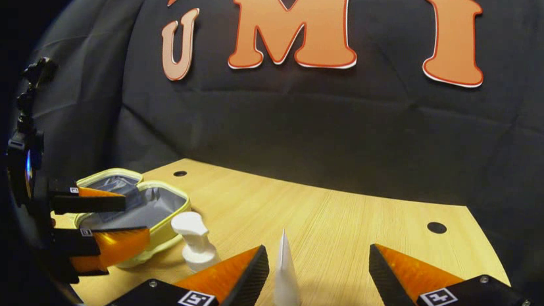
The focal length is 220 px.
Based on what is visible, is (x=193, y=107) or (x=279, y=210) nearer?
(x=279, y=210)

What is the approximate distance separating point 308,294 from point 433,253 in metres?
0.266

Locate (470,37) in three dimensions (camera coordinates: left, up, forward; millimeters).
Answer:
(-430, 318, 245)

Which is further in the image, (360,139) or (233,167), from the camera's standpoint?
(233,167)

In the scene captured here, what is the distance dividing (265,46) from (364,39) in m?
0.257

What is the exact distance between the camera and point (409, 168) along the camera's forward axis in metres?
0.453

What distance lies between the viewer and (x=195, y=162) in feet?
2.727

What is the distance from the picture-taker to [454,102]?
1.096 ft

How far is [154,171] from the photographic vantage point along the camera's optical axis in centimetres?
75.1

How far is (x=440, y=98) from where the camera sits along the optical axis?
13.74 inches

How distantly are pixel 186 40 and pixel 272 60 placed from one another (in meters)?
0.382

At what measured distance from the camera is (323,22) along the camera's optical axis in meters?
0.406

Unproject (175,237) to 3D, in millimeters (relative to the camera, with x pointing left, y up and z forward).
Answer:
(212, -193, 379)

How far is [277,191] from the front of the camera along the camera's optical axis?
23.44 inches

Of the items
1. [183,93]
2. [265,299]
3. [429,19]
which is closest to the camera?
[265,299]

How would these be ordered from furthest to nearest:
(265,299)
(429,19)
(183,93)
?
1. (183,93)
2. (429,19)
3. (265,299)

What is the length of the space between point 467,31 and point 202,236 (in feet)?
2.159

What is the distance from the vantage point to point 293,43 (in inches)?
18.23

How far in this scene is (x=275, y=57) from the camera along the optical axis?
1.639ft

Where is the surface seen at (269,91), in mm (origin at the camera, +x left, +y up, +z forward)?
(12, 186, 550)

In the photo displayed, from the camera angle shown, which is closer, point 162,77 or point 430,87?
point 430,87

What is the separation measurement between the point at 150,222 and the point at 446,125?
743 millimetres

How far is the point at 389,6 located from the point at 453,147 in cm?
42.2
